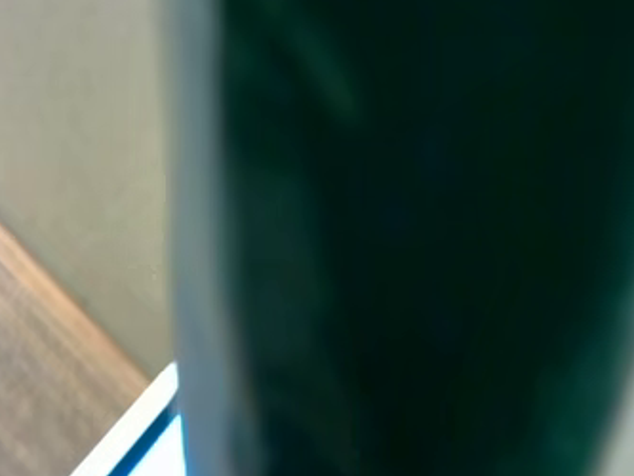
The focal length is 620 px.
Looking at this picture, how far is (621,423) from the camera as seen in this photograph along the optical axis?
0.248m

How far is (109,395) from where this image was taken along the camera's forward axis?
30.5 cm

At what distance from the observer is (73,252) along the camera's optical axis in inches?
12.61

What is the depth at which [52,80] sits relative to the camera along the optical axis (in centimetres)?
29.6

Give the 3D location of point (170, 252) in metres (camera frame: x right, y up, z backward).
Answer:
(-0.070, -0.007, -0.300)

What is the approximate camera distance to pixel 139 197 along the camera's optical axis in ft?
0.975

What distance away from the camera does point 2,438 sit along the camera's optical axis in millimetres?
256

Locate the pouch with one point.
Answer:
(396, 257)

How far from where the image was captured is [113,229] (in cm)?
30.8

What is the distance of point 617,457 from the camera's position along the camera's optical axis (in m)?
0.253

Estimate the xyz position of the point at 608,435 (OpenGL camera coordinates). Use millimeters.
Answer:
(122, -82, -251)
